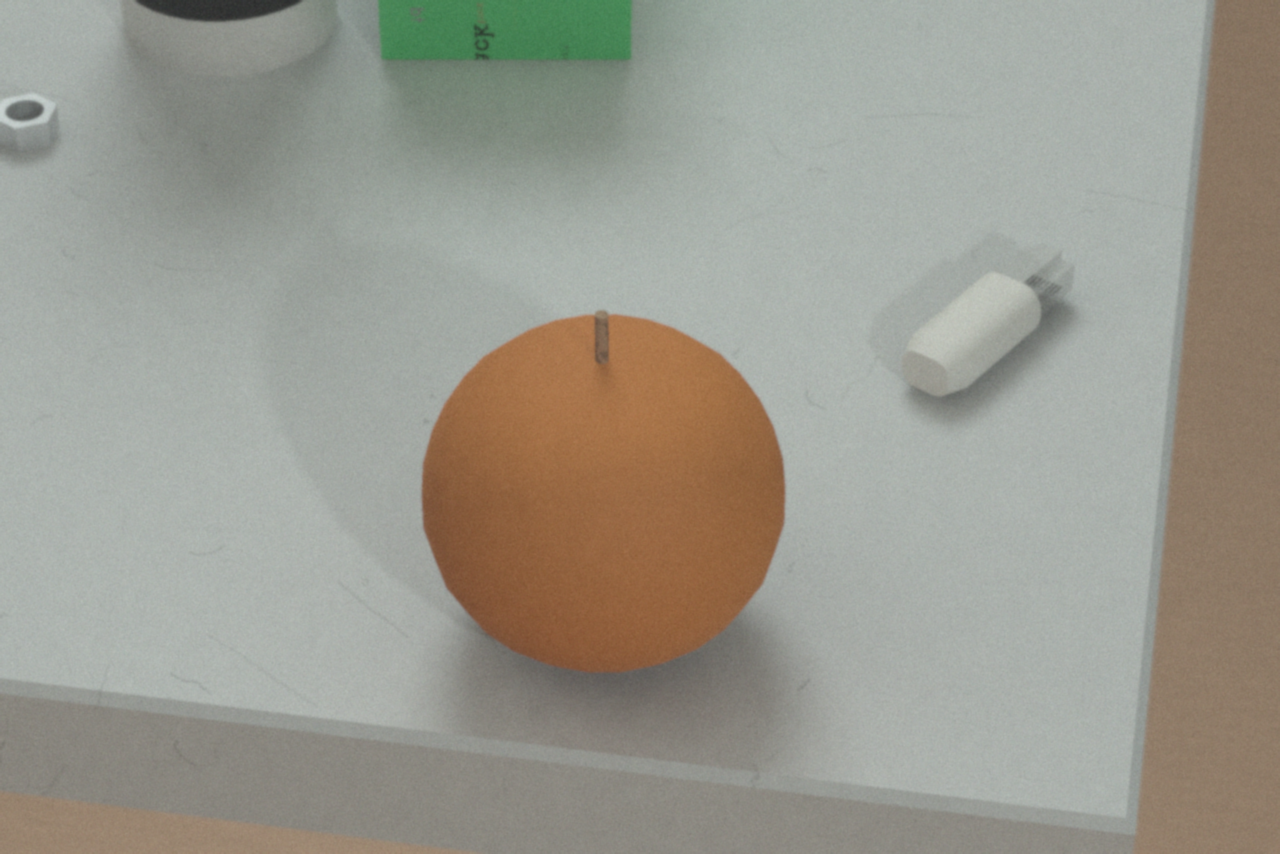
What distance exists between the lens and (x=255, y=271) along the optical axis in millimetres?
745

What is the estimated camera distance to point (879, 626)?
65.5 cm

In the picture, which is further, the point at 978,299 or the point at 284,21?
the point at 284,21

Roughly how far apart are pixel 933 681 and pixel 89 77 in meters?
0.276

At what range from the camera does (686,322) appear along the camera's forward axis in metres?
0.730

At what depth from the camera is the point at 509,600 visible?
61.6 centimetres

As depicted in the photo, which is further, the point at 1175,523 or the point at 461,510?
the point at 1175,523

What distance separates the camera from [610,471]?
0.605 m

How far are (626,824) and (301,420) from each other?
121 millimetres

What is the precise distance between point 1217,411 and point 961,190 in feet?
4.005

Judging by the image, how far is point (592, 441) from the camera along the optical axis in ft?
1.991

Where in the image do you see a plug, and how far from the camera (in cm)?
[986,321], 71.1 cm

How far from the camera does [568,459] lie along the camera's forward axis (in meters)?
0.606

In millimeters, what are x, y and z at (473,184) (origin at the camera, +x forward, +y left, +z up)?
(771, 37, 54)

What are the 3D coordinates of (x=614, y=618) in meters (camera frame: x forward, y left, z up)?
(0.612, 0.005, -0.034)

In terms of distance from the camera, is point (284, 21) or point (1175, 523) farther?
point (1175, 523)

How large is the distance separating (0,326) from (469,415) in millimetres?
153

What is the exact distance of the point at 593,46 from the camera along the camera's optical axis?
807 mm
